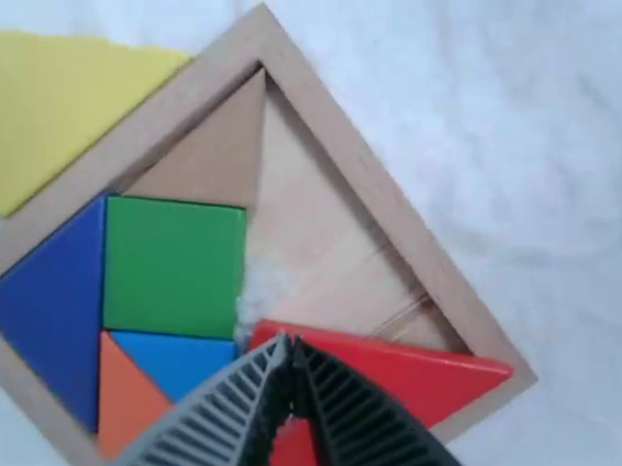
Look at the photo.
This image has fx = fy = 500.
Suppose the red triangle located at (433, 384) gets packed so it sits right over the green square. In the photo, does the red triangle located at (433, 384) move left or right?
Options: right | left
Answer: left
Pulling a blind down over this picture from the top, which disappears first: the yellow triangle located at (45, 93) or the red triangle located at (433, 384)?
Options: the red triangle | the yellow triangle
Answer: the yellow triangle
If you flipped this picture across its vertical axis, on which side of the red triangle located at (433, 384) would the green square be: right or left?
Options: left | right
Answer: right
